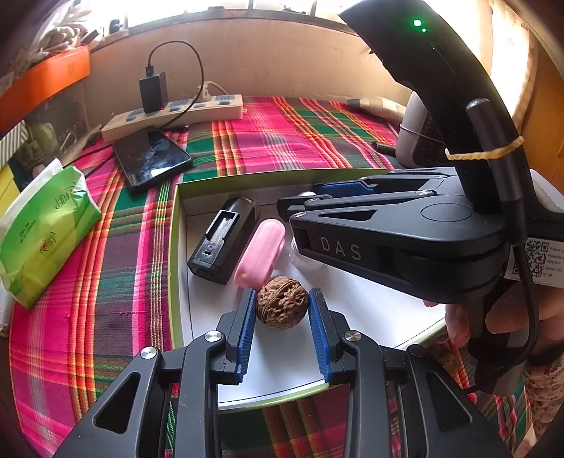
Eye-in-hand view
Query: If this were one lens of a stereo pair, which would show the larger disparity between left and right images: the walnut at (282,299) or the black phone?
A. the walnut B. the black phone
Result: A
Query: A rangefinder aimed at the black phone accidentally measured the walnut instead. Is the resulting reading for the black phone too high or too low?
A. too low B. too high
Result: A
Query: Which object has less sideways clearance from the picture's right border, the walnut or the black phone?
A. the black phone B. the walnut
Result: B
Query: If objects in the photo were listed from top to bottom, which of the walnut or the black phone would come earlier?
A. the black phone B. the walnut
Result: A
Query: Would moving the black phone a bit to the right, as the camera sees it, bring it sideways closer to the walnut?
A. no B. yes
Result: B
